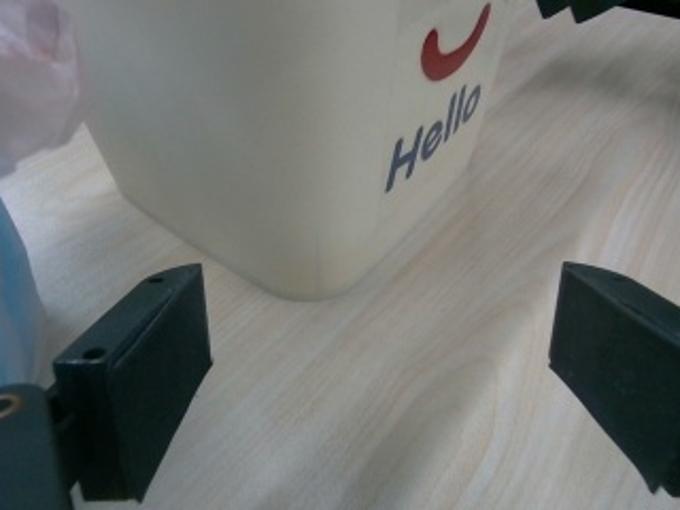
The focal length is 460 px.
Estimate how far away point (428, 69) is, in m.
0.141
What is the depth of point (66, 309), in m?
0.175
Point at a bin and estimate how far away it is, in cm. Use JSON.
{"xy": [285, 111], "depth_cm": 11.7}
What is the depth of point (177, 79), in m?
0.125
